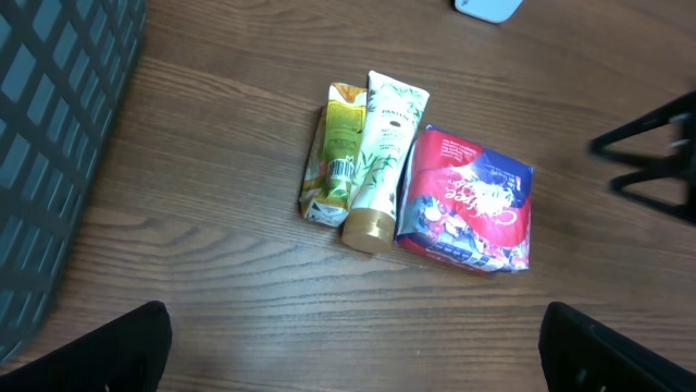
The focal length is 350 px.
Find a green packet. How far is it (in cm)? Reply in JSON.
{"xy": [330, 170], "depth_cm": 31.2}
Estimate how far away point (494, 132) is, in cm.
45.5
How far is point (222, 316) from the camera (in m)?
0.307
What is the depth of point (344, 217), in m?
0.322
